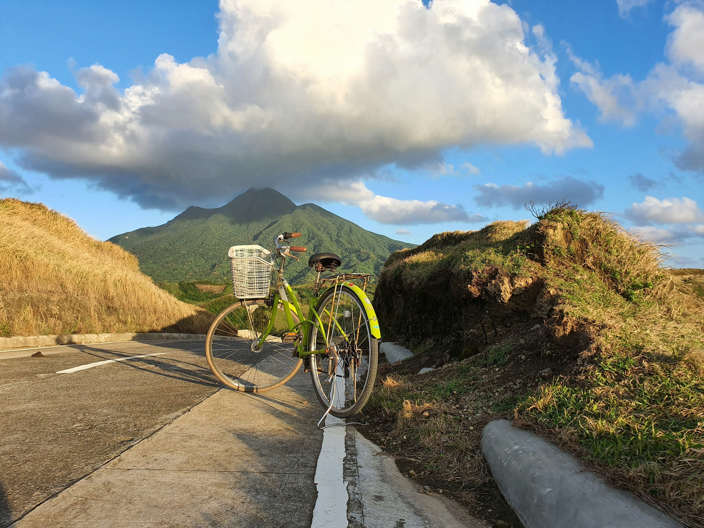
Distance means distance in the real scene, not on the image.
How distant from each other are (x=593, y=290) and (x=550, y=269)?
595 millimetres

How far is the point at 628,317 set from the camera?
3.72 meters

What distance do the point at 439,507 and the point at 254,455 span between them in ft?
4.27

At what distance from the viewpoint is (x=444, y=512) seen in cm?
234

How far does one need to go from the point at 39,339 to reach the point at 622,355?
10108 millimetres

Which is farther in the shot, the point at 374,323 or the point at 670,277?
the point at 670,277

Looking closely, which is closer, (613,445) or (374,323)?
(613,445)

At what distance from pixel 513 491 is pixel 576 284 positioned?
8.65ft

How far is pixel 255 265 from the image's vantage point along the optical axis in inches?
206

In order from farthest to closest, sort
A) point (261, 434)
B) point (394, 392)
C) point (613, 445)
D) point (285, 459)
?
point (394, 392) > point (261, 434) > point (285, 459) > point (613, 445)

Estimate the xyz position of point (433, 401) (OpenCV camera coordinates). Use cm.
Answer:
(71, 120, 367)

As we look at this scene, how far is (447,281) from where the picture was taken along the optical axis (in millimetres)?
6488

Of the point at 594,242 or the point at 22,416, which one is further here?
the point at 594,242

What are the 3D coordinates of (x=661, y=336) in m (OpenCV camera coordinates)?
(2.43, 0.57, 3.31)

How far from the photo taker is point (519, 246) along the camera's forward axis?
5.38 metres

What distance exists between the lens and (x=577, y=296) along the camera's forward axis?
4.02m

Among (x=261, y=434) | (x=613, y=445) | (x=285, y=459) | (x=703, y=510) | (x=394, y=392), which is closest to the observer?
(x=703, y=510)

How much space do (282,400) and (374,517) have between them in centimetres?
269

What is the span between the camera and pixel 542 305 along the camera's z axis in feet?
13.9

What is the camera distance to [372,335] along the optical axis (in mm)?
3598

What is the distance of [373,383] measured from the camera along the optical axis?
367cm

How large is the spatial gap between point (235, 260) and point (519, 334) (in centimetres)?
338

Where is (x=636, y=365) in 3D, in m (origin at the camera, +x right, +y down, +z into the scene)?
(1.93, 0.69, 2.85)
